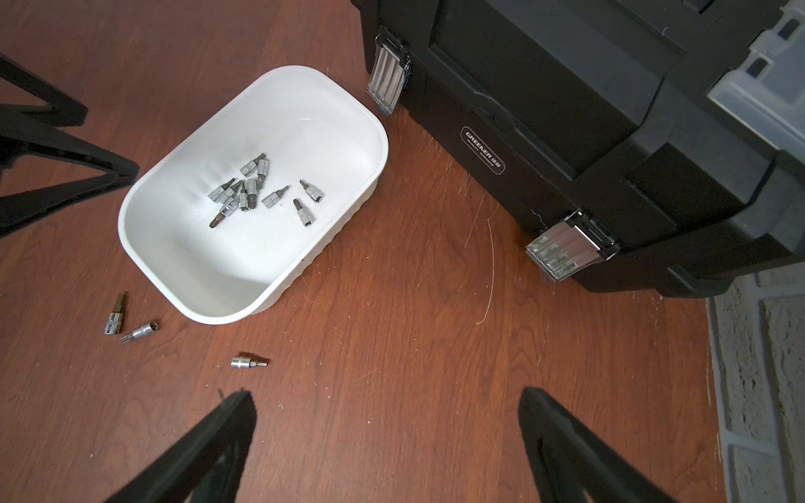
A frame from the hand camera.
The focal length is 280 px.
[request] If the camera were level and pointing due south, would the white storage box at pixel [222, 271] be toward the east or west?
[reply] East.
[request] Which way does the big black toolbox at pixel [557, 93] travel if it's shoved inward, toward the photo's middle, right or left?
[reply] Left.
